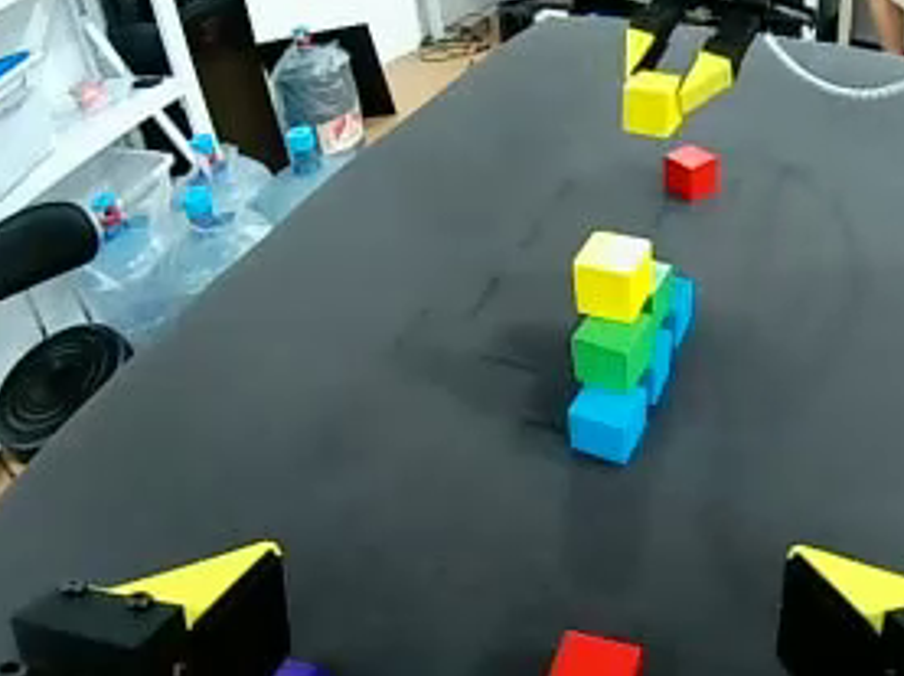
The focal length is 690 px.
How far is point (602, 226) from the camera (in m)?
0.503
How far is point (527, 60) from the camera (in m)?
0.790
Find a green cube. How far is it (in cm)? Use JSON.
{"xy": [611, 354], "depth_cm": 32.4}
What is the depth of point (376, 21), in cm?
280.3
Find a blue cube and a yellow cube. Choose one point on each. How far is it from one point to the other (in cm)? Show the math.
Blue cube: at (605, 422), depth: about 32.6 cm
Yellow cube: at (611, 272), depth: about 31.9 cm
Gap in the image plane: about 7.2 cm
Depth gap = 32.6 - 31.9 = 0.7 cm
Total distance = sqrt(gap in the image plane^2 + depth gap^2) = sqrt(7.2^2 + 0.7^2) = 7.2 cm
